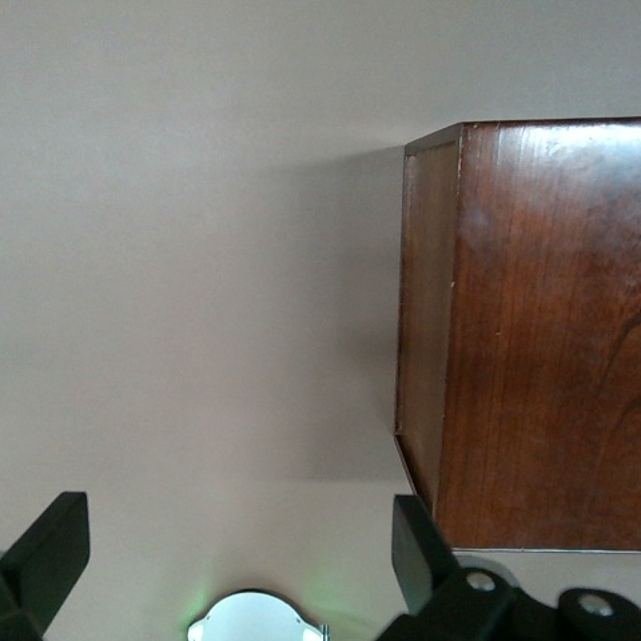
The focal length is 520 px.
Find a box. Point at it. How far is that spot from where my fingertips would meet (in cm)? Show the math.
Where the fingertips would meet: at (240, 522), depth ≈ 16.4 cm
Box: at (562, 334), depth ≈ 38.6 cm
Forward = object depth − fingertip depth = 38.6 − 16.4 = 22.2 cm
Right of the fingertips ≈ 22.8 cm
Down from the fingertips ≈ -5.6 cm
Distance = √(forward² + right² + down²) = √(22.2² + 22.8² + (-5.6)²) = 32.3 cm
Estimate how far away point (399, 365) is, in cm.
61.2
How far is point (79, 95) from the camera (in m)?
0.565
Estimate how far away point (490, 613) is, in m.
0.097
